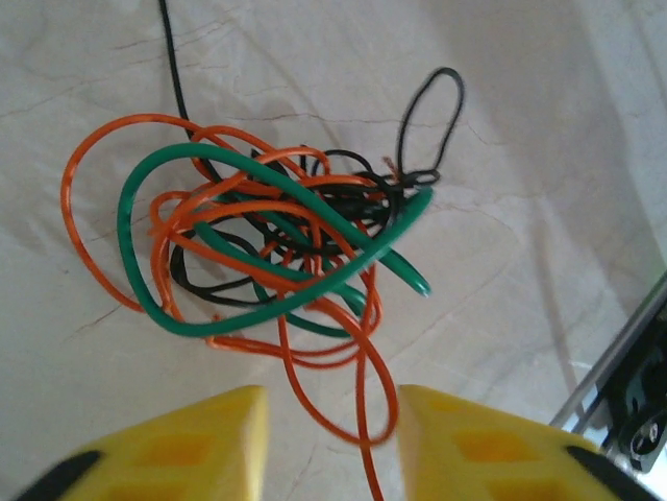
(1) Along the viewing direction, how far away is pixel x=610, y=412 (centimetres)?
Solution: roughly 24.7 centimetres
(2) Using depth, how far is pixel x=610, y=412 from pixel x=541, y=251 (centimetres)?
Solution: roughly 12.6 centimetres
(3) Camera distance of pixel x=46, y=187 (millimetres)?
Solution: roughly 94 millimetres
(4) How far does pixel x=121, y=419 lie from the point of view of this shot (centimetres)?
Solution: roughly 10.3 centimetres
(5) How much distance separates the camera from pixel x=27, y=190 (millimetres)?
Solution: roughly 92 millimetres
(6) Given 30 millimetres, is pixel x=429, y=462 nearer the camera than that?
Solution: no
